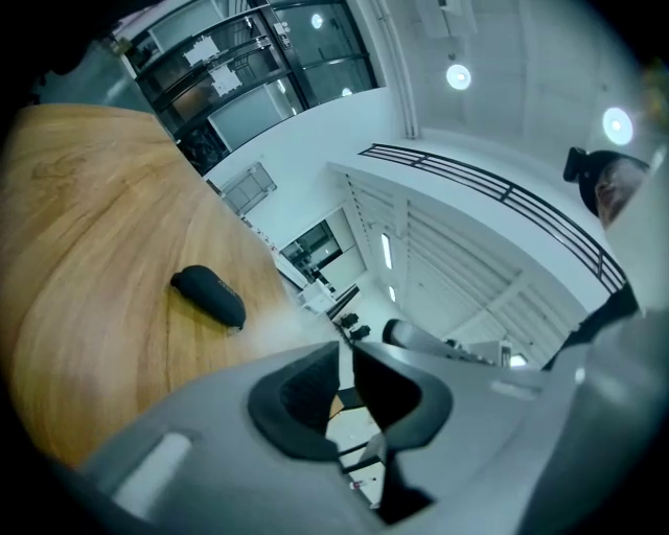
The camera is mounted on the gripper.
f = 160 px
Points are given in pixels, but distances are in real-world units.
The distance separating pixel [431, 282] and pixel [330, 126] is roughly 3.50 m.
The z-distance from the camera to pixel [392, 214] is 2.63 m.
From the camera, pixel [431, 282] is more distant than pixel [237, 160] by 0.75 m.
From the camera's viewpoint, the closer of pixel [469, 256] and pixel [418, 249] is pixel [469, 256].
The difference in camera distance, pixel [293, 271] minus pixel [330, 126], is 1.52 m.
